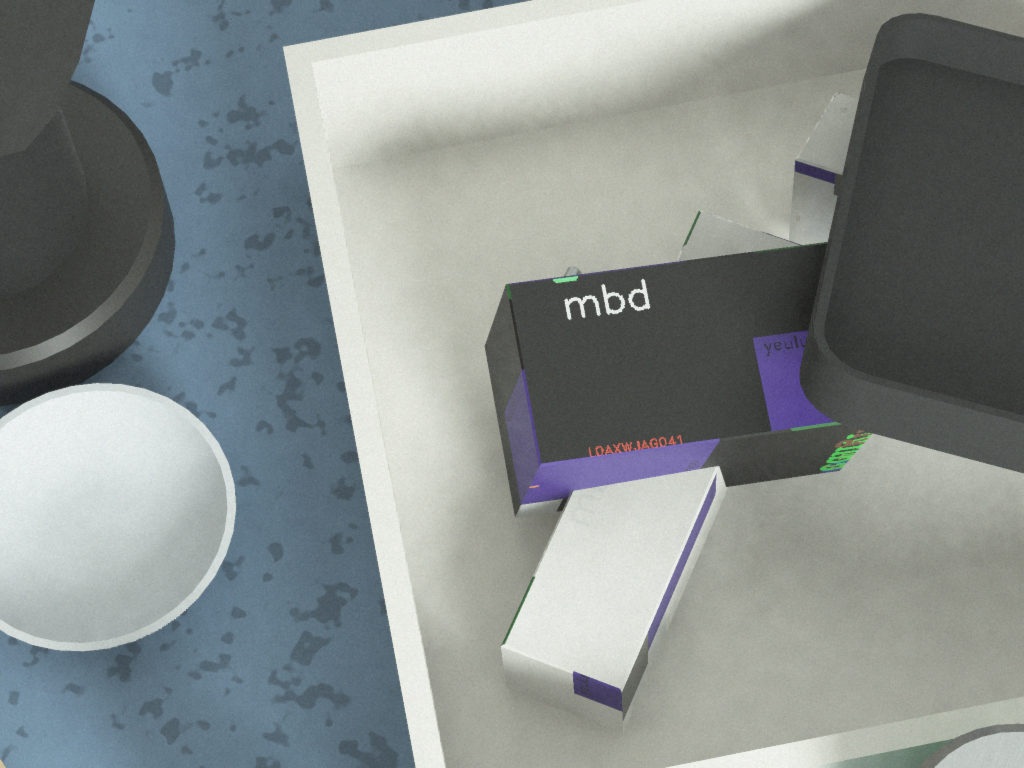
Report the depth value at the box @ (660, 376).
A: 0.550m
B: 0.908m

B

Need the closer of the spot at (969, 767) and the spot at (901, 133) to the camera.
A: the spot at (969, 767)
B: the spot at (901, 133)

A

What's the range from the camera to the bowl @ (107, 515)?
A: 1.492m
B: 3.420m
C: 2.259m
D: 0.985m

D

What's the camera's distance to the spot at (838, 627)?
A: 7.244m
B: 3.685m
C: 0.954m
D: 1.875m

C

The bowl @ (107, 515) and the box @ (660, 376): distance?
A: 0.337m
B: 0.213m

B

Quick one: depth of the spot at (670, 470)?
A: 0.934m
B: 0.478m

A

